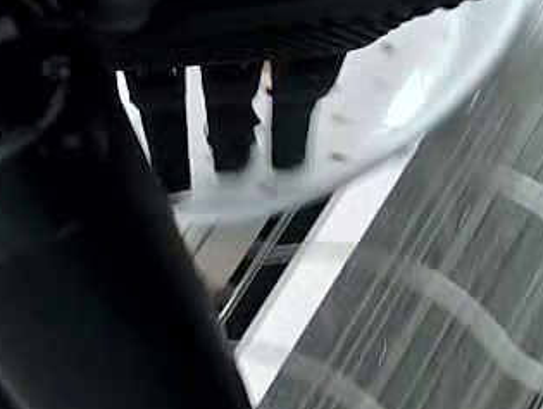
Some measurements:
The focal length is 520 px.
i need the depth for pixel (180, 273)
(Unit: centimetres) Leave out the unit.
7.3
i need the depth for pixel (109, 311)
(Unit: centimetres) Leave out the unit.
6.5
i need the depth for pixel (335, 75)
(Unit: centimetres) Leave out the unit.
11.4
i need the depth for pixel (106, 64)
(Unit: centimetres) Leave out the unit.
6.0
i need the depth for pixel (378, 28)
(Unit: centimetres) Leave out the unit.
7.3
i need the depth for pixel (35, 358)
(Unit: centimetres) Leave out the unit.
6.4
